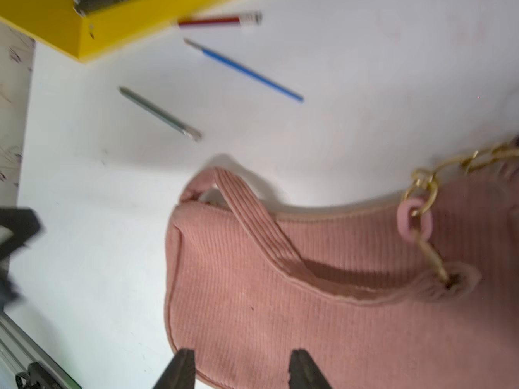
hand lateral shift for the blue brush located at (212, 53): 2.7 centimetres to the left.
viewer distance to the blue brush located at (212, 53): 26.1 centimetres.
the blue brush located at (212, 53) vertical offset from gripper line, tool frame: 10.6 centimetres up.
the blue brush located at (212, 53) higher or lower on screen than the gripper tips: Higher.
